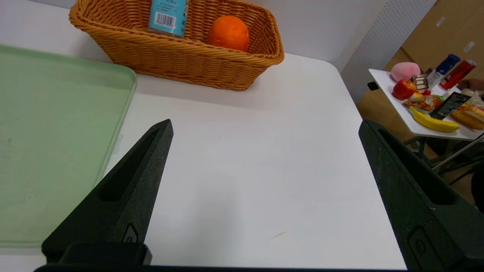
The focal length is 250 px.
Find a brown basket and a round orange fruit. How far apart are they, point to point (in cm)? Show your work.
Brown basket: at (182, 59), depth ≈ 36.5 cm
Round orange fruit: at (229, 31), depth ≈ 40.0 cm
Difference in the image plane ≈ 8.9 cm
Depth difference = 40.0 - 36.5 = 3.5 cm
Total distance = √(difference in the image plane² + depth difference²) = √(8.9² + 3.5²) = 9.6 cm
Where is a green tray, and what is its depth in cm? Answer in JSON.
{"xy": [66, 93], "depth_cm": 33.4}
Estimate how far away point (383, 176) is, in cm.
10.6
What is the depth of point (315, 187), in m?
0.338
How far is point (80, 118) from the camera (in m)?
0.314
